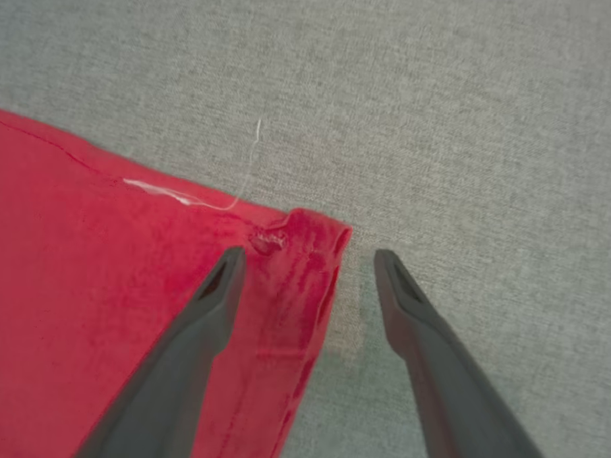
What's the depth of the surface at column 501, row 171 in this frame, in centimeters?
It's about 13.2 centimeters away.
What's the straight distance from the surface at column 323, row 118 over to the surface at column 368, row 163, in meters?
It comes to 0.026 meters.
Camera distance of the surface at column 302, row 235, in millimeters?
125 millimeters from the camera.
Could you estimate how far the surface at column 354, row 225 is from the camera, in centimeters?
It's about 12.9 centimeters away.
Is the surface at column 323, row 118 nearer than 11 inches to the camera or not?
yes
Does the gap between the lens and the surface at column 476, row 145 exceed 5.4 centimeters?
yes
